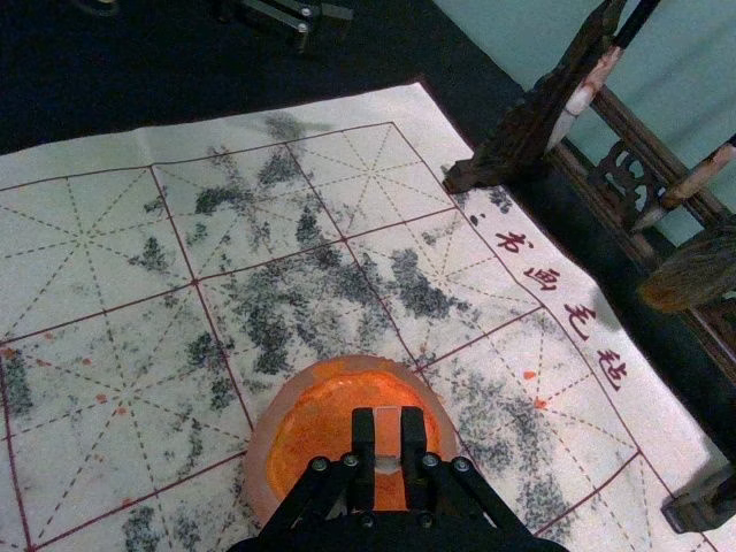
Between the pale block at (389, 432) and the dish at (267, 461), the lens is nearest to the pale block.
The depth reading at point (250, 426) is 22.9 cm.
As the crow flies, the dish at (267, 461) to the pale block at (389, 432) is 8.0 cm.
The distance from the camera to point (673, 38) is 34.0 cm.
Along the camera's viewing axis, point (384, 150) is 36.5 cm out.
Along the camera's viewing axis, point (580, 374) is 27.7 cm out.
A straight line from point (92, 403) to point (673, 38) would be 45.5 cm long.
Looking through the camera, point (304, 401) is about 22.2 cm away.
